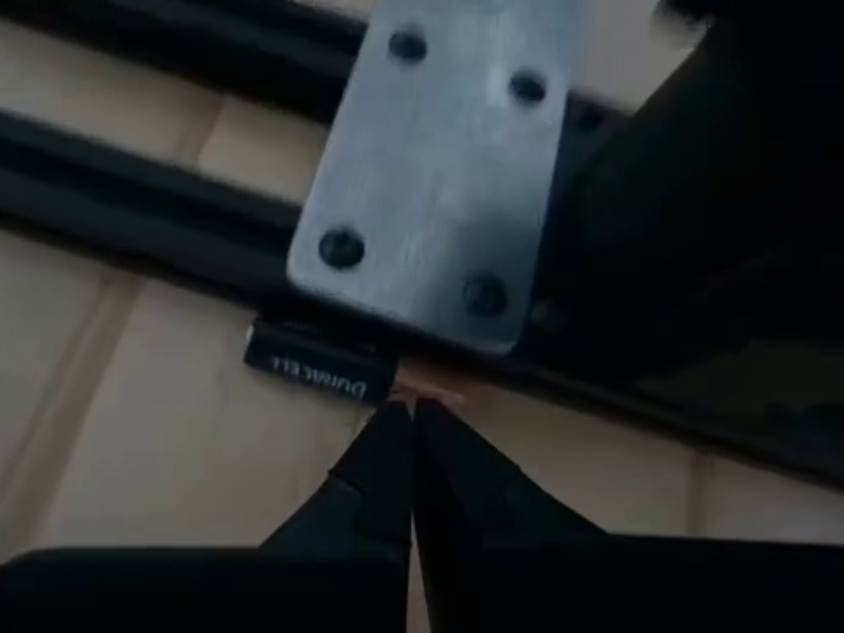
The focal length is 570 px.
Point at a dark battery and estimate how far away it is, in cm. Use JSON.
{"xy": [345, 368], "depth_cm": 12.1}
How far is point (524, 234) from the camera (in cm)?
12.2
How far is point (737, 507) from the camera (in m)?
0.13
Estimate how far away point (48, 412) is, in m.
0.12
